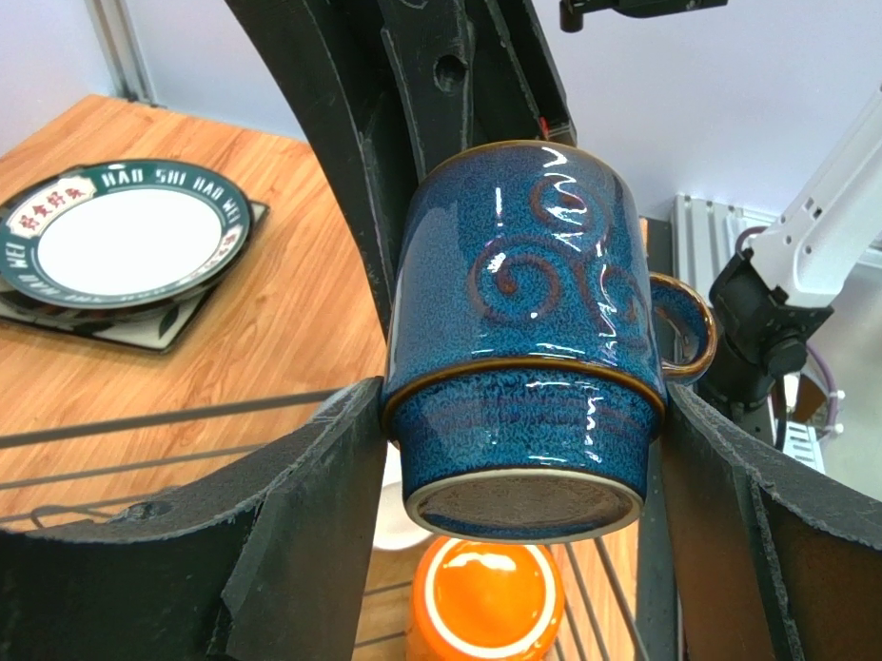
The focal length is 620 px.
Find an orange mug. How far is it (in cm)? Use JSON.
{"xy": [487, 597], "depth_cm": 32.7}
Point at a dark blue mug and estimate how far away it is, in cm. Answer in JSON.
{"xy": [525, 391], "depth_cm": 11.6}
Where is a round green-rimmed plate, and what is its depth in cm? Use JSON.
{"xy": [127, 229], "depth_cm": 58.0}
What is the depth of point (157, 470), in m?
0.454
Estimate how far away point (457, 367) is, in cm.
11.9
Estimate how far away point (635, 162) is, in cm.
78.9
